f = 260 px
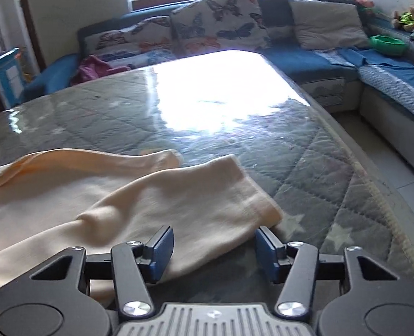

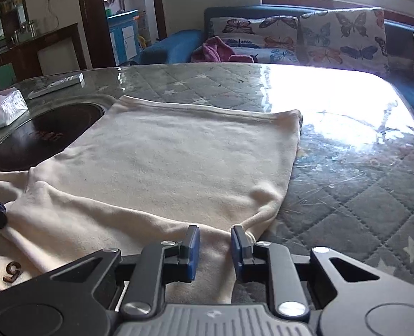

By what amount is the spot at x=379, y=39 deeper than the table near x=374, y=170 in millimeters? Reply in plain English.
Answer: About 1092mm.
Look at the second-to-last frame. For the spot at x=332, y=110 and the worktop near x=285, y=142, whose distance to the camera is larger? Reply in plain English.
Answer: That would be the spot at x=332, y=110.
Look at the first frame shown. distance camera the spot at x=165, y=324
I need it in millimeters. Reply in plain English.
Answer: That's 49mm.
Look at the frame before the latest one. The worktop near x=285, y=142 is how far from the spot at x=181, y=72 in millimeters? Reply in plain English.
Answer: Roughly 280mm in a straight line.
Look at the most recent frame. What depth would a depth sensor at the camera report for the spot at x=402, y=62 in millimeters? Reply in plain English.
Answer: 1381mm from the camera.
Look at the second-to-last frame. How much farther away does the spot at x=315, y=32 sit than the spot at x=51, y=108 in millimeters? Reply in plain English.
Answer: 1162mm more distance.
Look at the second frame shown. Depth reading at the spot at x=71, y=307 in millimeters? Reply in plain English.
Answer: 51mm from the camera.
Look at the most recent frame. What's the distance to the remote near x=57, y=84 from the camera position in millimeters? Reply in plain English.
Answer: I'd estimate 572mm.
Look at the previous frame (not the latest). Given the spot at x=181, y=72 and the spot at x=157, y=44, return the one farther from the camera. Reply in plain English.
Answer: The spot at x=157, y=44, by depth.
